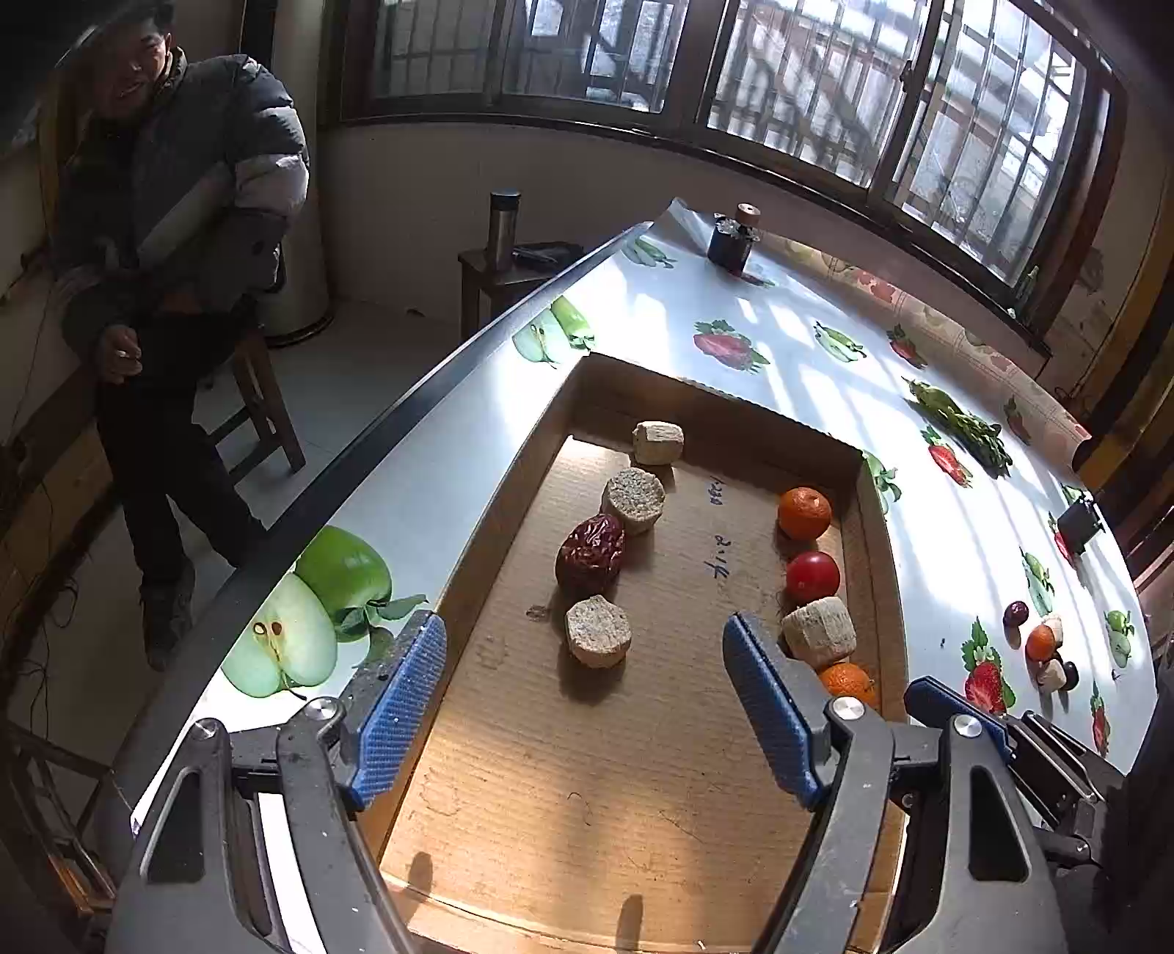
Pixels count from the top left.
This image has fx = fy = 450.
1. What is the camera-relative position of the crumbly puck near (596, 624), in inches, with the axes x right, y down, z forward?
(0.2, 2.1, 7.1)
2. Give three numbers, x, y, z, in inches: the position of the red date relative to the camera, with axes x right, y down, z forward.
(0.1, 1.1, 7.6)
